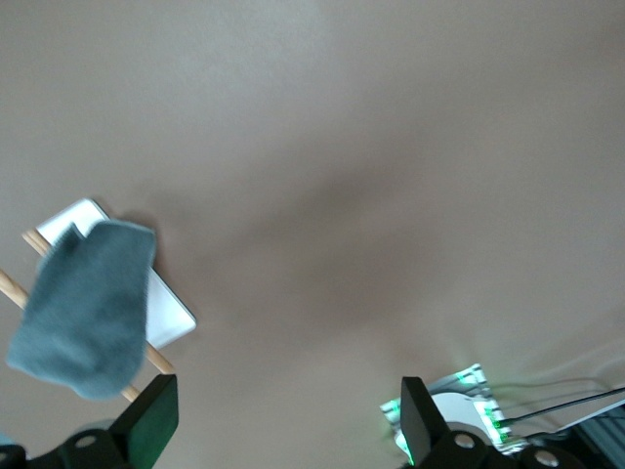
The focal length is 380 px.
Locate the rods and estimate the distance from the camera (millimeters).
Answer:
[13,285], 407 millimeters

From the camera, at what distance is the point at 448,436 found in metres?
0.107

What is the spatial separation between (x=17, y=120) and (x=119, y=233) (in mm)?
186

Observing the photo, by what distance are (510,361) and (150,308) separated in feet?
2.058

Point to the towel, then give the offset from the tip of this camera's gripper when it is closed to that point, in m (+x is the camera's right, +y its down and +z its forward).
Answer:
(89,307), offset (-0.254, 0.018, 0.275)

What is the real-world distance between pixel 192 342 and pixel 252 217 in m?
0.234

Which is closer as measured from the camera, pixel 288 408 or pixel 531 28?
pixel 531 28

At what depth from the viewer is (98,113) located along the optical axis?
0.468 m

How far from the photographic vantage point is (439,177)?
542 millimetres

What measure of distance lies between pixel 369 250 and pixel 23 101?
19.21 inches

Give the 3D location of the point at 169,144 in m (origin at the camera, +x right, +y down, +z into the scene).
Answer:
(-0.190, -0.123, 0.490)

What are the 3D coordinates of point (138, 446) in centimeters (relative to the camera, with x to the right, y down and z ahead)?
(-5.5, 6.5, 11.7)

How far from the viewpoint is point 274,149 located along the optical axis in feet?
1.656

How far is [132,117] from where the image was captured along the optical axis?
0.474m

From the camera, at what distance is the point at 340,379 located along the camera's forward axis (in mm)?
664

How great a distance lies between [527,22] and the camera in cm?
47.7

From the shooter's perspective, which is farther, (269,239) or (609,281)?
(609,281)

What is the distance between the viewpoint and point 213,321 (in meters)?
0.596

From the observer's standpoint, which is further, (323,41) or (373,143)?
(373,143)
